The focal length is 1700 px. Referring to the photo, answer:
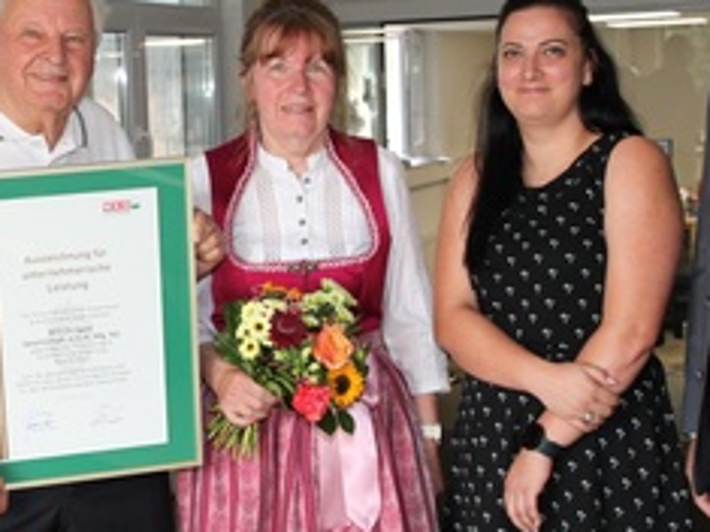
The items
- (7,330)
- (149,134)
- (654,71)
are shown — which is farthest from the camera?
(654,71)

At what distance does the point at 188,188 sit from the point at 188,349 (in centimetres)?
27

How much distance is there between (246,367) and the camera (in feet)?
9.16

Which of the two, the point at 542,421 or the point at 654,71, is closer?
the point at 542,421

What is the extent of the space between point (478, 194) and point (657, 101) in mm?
5977

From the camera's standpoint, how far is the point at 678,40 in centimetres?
861

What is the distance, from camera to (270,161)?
9.72 ft

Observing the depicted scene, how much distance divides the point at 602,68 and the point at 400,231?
451 mm

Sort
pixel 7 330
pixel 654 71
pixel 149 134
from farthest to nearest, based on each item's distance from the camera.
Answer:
pixel 654 71 → pixel 149 134 → pixel 7 330

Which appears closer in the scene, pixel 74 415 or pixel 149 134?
pixel 74 415

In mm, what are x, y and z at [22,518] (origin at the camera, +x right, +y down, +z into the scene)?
(-562, 428, 2836)

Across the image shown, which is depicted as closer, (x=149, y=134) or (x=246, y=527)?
(x=246, y=527)

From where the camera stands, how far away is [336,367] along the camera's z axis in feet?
9.02

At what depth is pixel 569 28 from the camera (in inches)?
110

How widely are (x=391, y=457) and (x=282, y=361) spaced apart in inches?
11.8

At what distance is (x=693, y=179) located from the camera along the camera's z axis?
8.95m

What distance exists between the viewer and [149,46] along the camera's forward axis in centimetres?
723

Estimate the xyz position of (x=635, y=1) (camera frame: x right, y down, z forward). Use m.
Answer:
(1.30, -1.23, 8.26)

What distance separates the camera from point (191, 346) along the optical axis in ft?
9.39

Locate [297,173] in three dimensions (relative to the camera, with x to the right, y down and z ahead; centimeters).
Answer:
(-10, -16, 296)

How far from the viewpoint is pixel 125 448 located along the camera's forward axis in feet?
9.25

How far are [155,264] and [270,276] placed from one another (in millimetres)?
222

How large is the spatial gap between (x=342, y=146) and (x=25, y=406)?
0.72 meters
